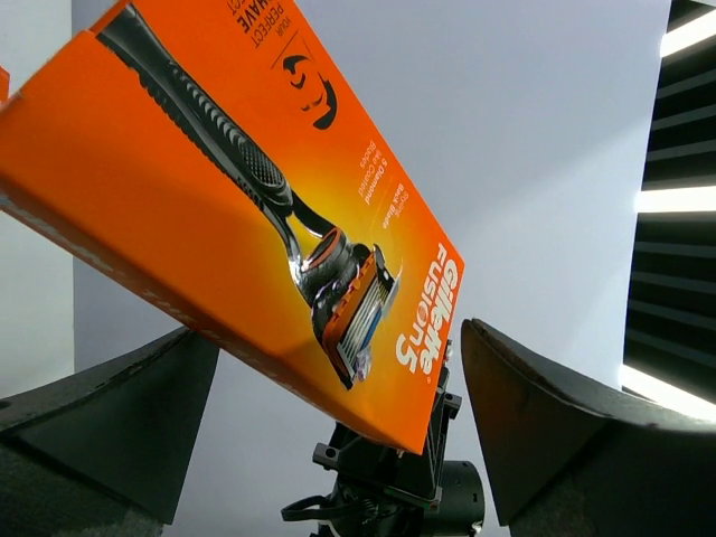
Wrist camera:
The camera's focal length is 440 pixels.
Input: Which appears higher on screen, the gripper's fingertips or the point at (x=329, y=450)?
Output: the gripper's fingertips
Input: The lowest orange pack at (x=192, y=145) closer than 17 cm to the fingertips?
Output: yep
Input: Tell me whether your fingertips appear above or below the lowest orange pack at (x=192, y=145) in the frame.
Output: below
